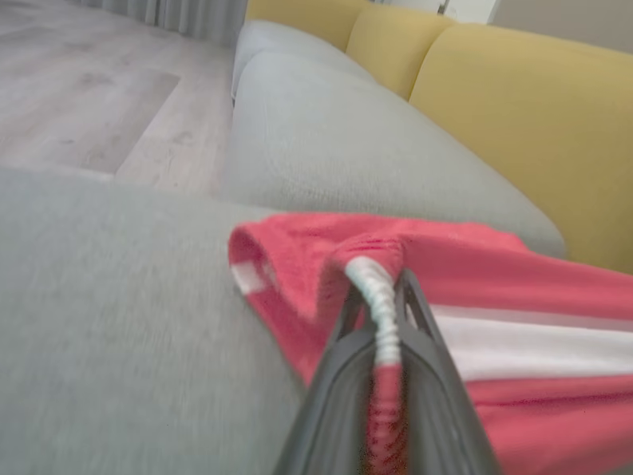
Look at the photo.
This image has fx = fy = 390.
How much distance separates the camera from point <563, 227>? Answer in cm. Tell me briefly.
Point <563, 227> appears at a camera distance of 69.9 centimetres.
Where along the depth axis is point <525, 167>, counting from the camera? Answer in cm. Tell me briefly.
From where the picture was taken, point <525, 167> is about 83.0 centimetres away.
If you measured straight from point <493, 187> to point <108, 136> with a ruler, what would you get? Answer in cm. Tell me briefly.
The real-world distance between point <493, 187> and point <108, 136> is approximately 111.7 centimetres.
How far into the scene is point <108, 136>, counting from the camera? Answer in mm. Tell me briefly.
The camera is separated from point <108, 136> by 1264 millimetres.
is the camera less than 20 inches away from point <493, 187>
no
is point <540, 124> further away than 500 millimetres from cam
yes
